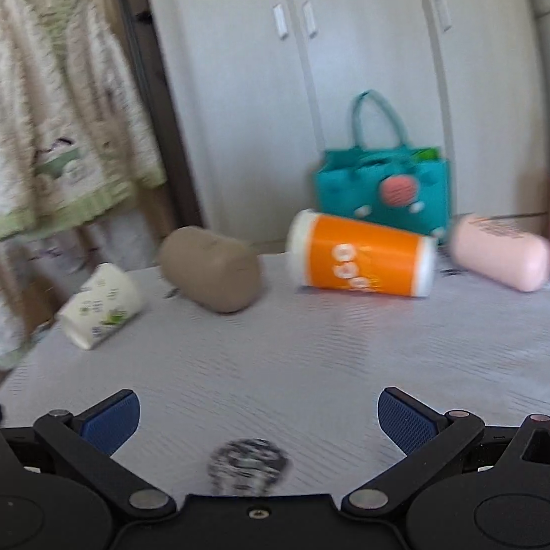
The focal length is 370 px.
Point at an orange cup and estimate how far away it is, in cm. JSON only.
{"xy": [331, 252], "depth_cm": 33.7}
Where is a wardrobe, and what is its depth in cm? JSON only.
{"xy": [271, 47], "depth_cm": 75.3}
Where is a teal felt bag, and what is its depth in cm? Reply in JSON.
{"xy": [398, 186], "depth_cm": 69.3}
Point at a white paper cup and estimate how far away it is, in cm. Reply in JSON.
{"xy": [109, 299], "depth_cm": 37.3}
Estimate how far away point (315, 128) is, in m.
0.854
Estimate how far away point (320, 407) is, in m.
0.251
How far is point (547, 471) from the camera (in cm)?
5.1
